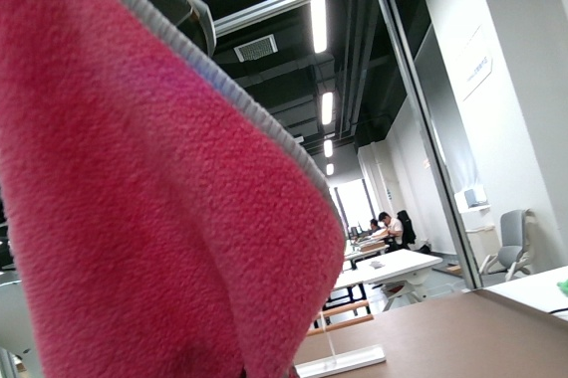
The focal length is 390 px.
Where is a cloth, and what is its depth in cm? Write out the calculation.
Position in the image: (142, 219)
Edges: (9, 225), (313, 161)
Size in the image = √((313 - 9)² + (225 - 161)²) = 311 px
Real size ≈ 10.4 cm
Distance from the camera = focal length × real size / size in the image = 390 × 10.4 / 311 = 13.0 cm
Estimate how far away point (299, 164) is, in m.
0.130
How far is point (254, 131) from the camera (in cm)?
12.8
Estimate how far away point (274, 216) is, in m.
0.128
